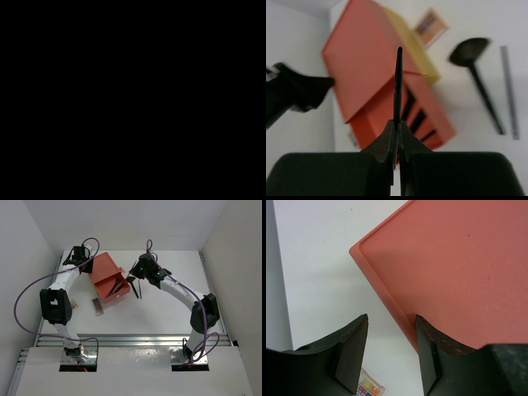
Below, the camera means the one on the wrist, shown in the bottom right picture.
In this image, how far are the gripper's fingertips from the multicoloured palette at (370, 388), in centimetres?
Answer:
24.7
